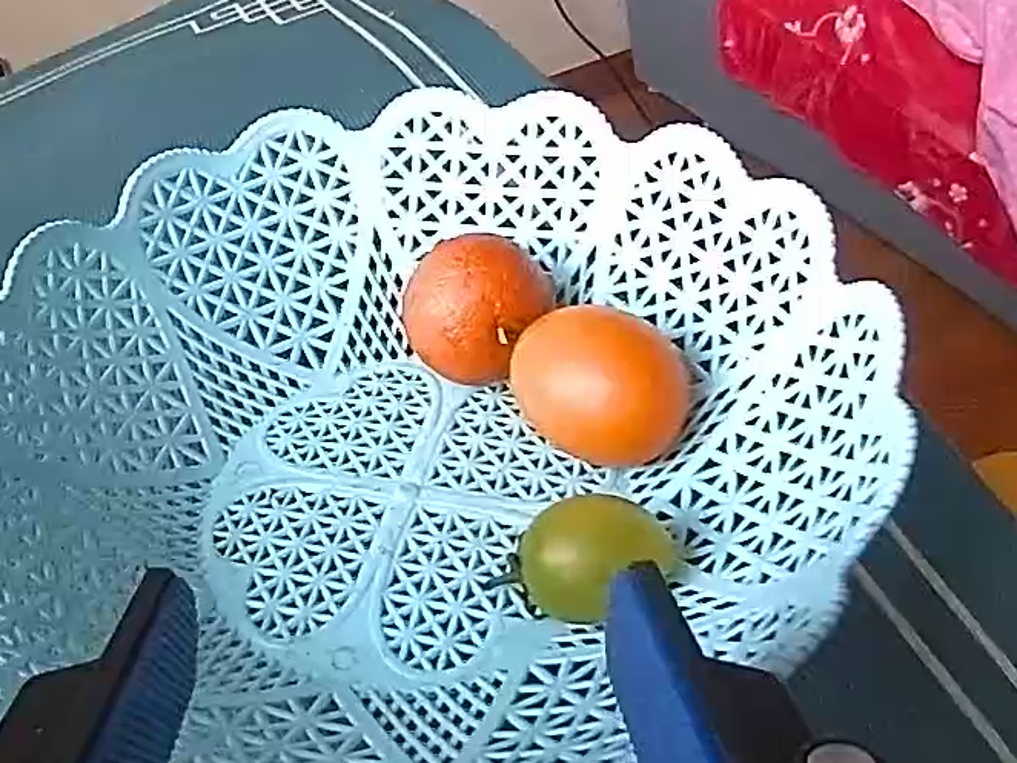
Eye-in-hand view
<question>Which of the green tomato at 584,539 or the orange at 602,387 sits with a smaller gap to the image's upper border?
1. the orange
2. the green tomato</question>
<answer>1</answer>
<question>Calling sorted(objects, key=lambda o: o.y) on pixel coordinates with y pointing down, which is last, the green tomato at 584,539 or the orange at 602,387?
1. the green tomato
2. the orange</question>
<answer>1</answer>
